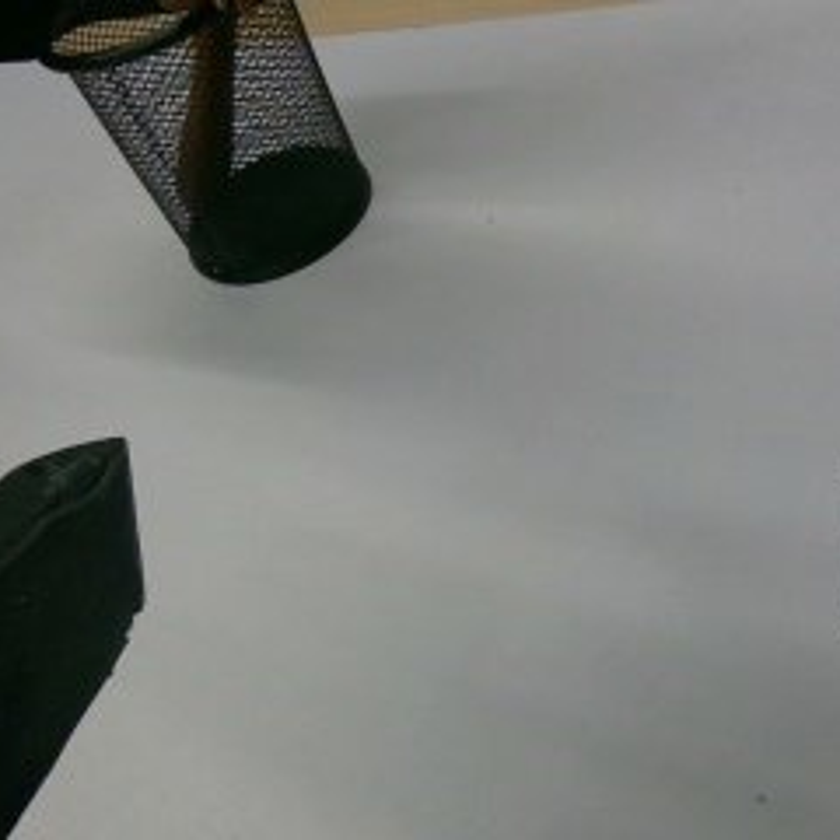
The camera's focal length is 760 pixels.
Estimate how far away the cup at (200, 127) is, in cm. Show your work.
Physical span ~ 7.7 cm
Edge pixels: (137, 175), (311, 46)
Span in the image = sqrt((311 - 137)**2 + (175 - 46)**2) = 217 px
Depth = focal length * physical span / span in the image = 760 * 7.7 / 217 = 27.0 cm
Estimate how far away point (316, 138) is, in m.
0.278
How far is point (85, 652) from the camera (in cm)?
7.3
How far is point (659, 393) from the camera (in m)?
0.211
